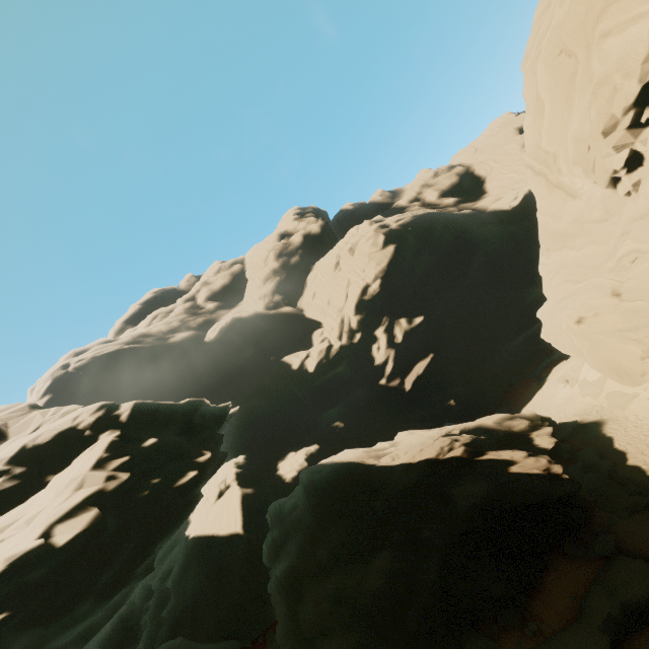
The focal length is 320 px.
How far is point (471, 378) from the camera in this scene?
165 ft

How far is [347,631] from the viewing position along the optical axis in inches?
574

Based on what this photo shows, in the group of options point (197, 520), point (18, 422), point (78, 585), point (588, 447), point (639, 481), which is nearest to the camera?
point (78, 585)

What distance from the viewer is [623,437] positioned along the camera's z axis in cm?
1931

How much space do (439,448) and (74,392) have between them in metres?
67.7

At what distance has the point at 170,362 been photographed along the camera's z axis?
64.6 meters

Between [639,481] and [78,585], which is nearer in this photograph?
[78,585]

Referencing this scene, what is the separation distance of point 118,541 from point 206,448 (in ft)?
13.2

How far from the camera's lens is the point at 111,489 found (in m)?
10.8

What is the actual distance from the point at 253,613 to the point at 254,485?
13105mm

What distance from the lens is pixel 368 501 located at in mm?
18188

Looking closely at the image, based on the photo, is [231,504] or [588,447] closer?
[588,447]

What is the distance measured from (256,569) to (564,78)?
1802 inches

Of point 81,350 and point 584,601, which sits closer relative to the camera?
point 584,601

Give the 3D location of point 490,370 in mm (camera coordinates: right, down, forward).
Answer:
(25930, 7216, 50750)

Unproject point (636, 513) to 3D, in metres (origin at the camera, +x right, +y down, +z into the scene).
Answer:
(13.42, 8.14, 13.97)

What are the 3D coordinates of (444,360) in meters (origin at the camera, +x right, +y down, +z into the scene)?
(19.42, 5.82, 52.44)

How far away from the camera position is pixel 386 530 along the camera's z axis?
1666 cm

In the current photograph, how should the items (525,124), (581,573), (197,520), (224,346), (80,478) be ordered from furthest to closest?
(224,346)
(197,520)
(525,124)
(581,573)
(80,478)

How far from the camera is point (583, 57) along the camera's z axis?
18438mm

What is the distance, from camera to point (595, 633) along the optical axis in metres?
11.0

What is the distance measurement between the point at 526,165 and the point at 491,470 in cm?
2380

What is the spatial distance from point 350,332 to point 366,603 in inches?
1710
